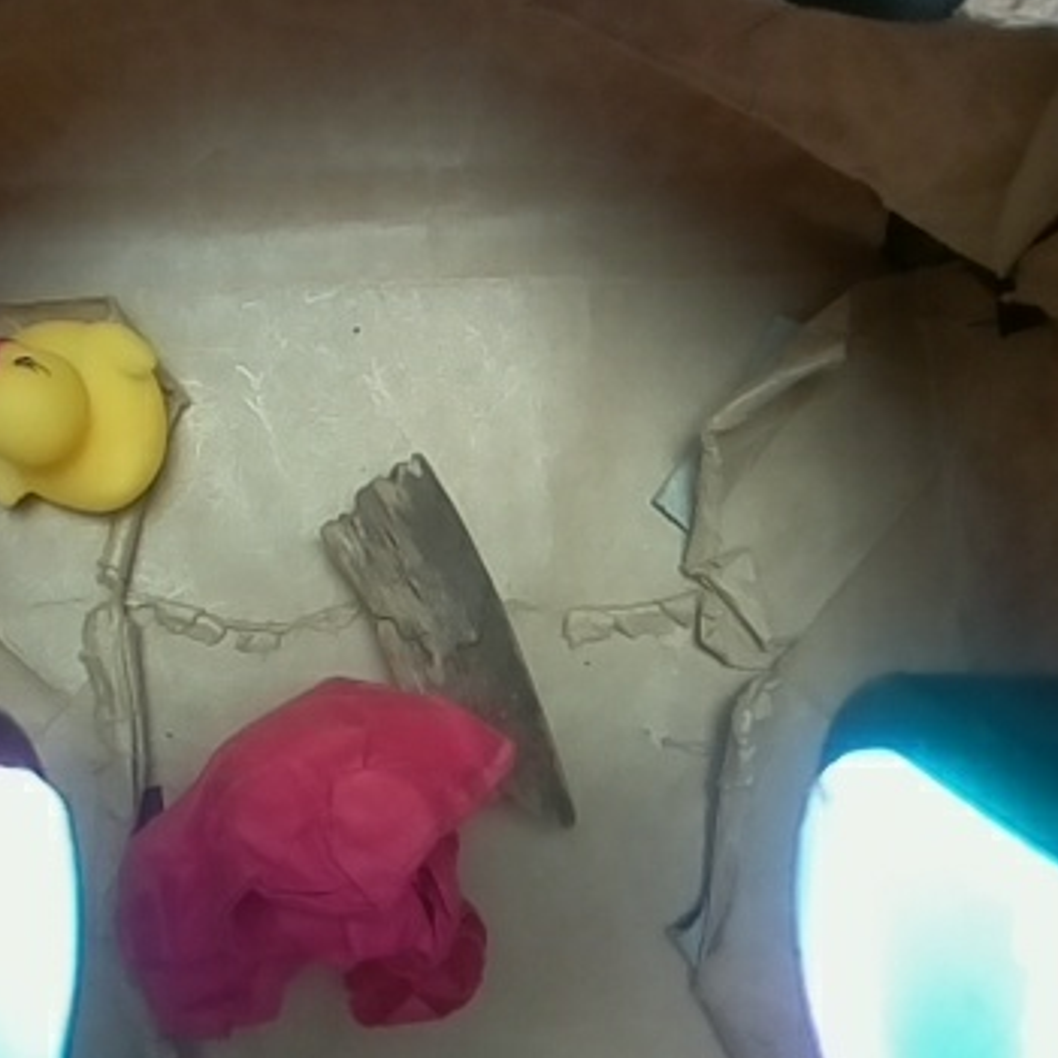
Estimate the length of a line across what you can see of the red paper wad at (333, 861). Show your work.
Real size ≈ 4.9 cm
Endpoints: (125, 861), (457, 861)
Size in pixels = 457 - 125 = 332 px
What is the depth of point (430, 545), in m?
0.176
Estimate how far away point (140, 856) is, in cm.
14.5
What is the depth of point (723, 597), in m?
0.188
